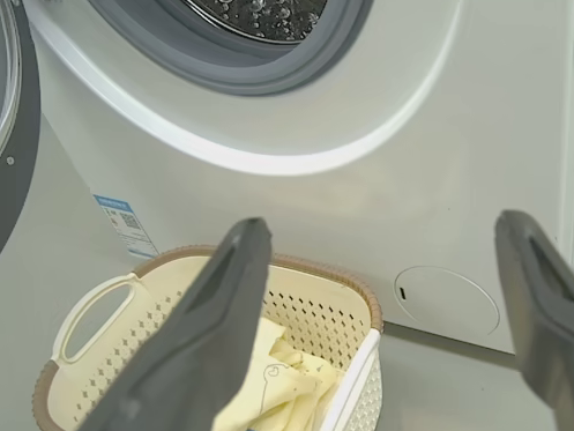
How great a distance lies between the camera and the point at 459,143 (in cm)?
41.1

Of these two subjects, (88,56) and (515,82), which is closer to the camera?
(515,82)

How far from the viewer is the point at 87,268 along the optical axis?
885 mm

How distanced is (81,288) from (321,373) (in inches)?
16.39

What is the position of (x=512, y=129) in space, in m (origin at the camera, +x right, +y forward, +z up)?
(0.154, 0.377, 0.058)

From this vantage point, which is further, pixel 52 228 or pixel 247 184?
pixel 52 228

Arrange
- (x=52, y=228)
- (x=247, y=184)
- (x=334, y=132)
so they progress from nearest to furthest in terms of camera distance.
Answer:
(x=334, y=132), (x=247, y=184), (x=52, y=228)

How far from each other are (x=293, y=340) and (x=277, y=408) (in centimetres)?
11.9

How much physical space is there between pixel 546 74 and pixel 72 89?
0.49 metres

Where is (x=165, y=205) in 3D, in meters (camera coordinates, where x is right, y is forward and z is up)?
(-0.137, 0.697, 0.013)

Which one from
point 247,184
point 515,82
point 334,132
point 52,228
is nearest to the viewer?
point 515,82

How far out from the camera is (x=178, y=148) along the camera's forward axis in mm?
604

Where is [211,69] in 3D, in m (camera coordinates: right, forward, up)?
(-0.068, 0.527, 0.132)

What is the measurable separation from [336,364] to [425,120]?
31.4 cm

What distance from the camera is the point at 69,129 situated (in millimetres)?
692

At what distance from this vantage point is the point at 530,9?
31.5cm

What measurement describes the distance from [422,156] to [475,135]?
52mm

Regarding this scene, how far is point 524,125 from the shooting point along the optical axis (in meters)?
0.37

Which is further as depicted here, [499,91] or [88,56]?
[88,56]

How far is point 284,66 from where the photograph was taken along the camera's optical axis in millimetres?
479

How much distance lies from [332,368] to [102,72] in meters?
0.38

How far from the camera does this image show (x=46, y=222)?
1.01 metres

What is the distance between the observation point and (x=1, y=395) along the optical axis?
29.43 inches
